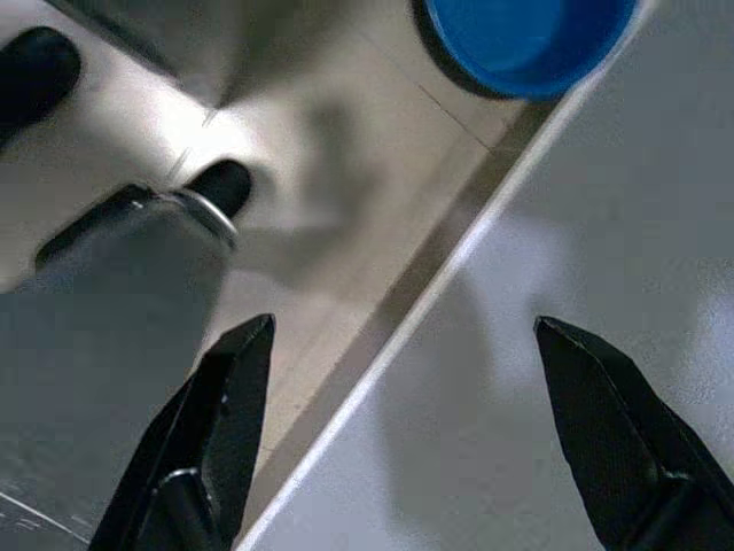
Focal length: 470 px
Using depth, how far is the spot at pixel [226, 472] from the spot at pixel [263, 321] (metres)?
0.036 meters
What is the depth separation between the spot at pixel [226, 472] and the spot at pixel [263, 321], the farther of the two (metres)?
0.029 meters
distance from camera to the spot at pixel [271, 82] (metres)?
0.572 meters
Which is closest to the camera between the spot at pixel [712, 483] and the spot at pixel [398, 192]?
the spot at pixel [712, 483]
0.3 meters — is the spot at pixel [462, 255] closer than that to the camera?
nope
